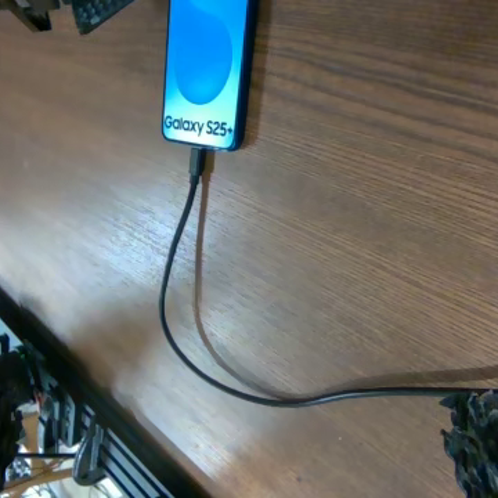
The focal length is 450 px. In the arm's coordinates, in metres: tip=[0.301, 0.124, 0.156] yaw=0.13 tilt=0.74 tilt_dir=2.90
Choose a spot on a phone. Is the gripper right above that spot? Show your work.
Phone: pixel (212, 25)
Where the gripper would land: (451, 274)
Error right in the picture ≈ -0.153 m
Error up in the picture ≈ 0.140 m
Picture right, in the arm's axes = (cos(yaw), sin(yaw)) = (cos(0.13), sin(0.13)) = (0.992, 0.130)
Picture up, in the arm's axes = (-sin(yaw), cos(yaw)) = (-0.130, 0.992)
Move = error right · picture right + error up · picture up = -0.153 · (0.992, 0.130) + 0.140 · (-0.130, 0.992) = (-0.170, 0.119) m
Goal = tip + move = (0.301, 0.124) + (-0.170, 0.119) = (0.131, 0.243) m
Distance to move = √((-0.170)² + 0.119²) = 0.208 m
Lined up (within 0.02 m)? 0.208 ≥ 0.02, so no
